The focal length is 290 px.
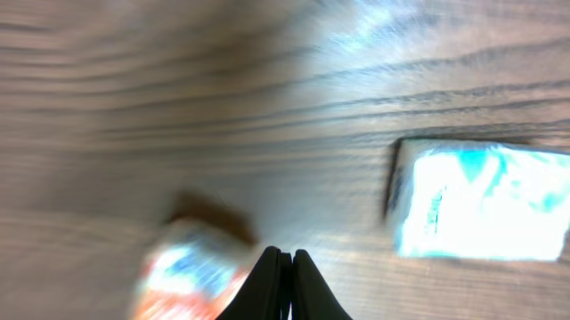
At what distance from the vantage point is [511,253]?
0.13 meters

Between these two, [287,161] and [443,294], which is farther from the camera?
[443,294]

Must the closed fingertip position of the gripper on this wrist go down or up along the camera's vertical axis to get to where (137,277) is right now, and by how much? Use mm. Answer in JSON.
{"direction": "down", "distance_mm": 36}

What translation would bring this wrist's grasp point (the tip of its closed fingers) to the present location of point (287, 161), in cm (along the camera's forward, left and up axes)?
(5.2, -0.1, 3.3)

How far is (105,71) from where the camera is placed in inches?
5.18

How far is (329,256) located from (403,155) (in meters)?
0.07

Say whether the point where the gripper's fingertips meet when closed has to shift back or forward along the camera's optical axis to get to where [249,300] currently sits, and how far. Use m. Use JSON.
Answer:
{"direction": "back", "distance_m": 0.034}

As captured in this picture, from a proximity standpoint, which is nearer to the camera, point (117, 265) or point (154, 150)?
point (154, 150)

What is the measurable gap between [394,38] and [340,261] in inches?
4.79

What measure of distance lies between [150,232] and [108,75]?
8.5cm

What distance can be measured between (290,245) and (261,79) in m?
0.09

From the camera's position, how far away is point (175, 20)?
125 millimetres

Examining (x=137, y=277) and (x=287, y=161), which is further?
(x=137, y=277)

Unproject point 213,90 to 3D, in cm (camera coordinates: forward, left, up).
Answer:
(13.5, 3.4, 3.3)

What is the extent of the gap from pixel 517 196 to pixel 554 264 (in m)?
0.09

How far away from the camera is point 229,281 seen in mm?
143

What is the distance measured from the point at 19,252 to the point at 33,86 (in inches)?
3.92

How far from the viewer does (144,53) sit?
0.13 meters

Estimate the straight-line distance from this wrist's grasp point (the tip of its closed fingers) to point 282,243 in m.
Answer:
0.07

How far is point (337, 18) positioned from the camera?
12.5 cm

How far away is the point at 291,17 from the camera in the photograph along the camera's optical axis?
0.12m

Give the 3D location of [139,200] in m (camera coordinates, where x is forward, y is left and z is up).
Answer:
(0.154, 0.078, -0.021)

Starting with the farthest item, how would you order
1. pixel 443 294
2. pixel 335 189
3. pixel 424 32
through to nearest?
pixel 443 294
pixel 335 189
pixel 424 32

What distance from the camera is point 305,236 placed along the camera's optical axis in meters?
0.16

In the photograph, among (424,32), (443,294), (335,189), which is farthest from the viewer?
(443,294)

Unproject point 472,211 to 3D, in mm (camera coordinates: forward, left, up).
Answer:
(125, -81, -22)

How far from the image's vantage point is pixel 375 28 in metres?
0.13
